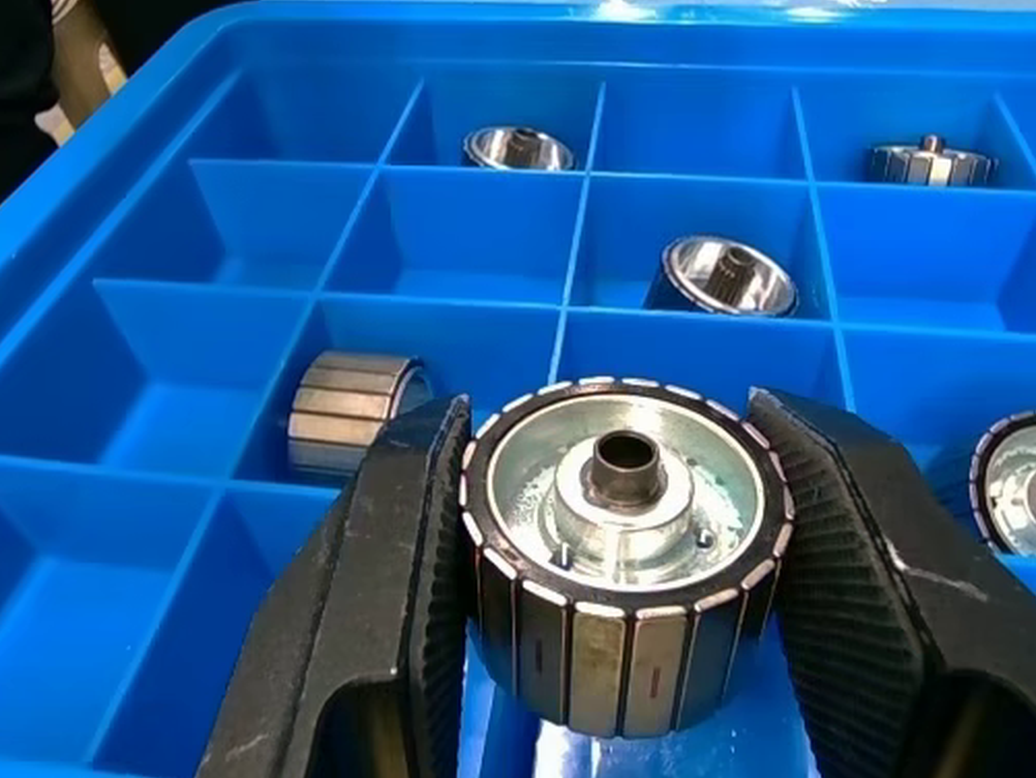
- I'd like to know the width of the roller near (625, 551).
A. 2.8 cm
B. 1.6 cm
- A. 2.8 cm
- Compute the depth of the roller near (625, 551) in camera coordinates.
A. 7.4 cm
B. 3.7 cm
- A. 7.4 cm
